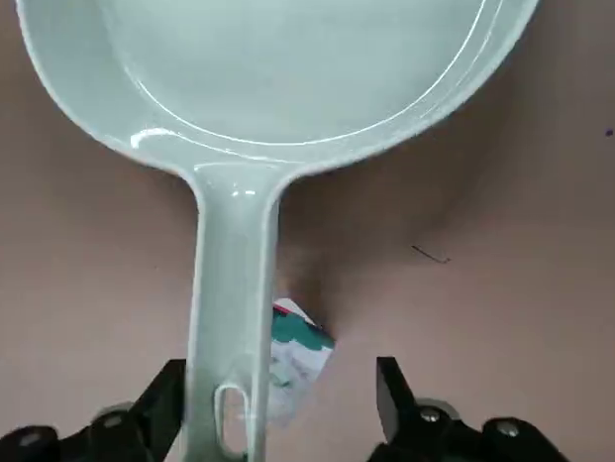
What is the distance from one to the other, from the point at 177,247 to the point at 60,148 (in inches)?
3.67

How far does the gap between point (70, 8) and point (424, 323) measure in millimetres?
234

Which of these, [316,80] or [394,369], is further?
[316,80]

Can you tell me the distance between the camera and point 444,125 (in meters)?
0.188

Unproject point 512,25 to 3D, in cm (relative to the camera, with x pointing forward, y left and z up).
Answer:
(14.4, -7.8, 7.8)

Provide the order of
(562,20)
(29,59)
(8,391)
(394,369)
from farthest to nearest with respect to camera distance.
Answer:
(8,391) > (29,59) > (562,20) > (394,369)

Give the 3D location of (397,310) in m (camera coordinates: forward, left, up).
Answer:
(0.207, -0.049, -0.043)

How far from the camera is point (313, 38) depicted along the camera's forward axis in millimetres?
191

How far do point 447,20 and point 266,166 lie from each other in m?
0.111

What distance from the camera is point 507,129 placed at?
0.598 feet

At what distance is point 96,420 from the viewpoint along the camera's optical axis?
10.0 centimetres

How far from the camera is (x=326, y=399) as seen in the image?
22.4 centimetres

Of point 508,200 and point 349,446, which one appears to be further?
point 349,446

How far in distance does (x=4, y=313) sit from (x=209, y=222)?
0.706 ft

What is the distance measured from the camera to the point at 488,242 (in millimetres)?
192

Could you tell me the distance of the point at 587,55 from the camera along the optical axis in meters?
0.171

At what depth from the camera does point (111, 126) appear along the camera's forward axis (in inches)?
6.37

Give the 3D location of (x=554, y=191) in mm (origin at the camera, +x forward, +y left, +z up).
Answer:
(183, -118, 19)

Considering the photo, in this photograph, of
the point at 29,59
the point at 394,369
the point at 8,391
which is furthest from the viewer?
the point at 8,391

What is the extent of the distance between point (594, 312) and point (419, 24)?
0.539ft

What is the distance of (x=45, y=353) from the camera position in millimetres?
256

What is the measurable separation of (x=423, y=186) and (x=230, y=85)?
11.3cm

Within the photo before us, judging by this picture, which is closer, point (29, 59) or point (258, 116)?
point (258, 116)
